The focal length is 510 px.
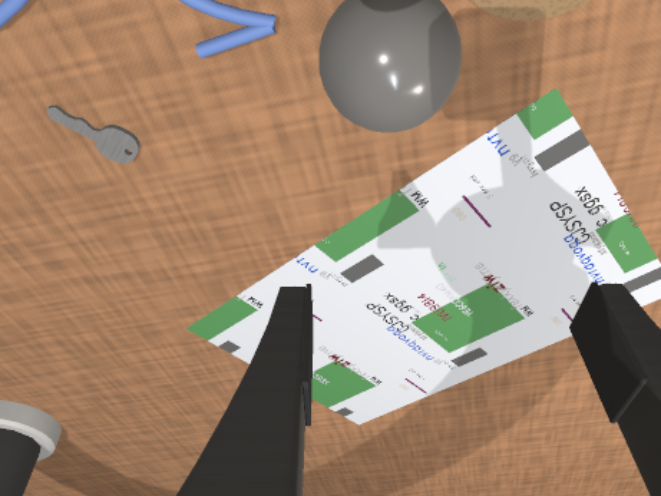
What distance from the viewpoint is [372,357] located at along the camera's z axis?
417 millimetres

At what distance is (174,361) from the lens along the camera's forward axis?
41.8 cm

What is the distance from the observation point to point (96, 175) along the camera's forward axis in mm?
287

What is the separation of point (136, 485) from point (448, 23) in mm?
604

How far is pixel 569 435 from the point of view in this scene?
0.520 meters

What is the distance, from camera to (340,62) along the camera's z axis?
19.2cm

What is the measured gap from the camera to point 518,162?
0.284 m

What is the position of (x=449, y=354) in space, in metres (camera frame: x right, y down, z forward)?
(0.098, 0.088, 0.416)

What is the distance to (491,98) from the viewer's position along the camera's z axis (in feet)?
0.842

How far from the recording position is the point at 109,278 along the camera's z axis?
0.347 meters

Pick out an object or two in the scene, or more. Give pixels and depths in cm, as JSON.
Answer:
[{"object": "ball", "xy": [390, 56], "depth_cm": 18.4}, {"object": "key", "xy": [105, 138], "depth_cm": 26.7}]

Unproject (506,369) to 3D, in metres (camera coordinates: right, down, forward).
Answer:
(0.152, 0.104, 0.432)
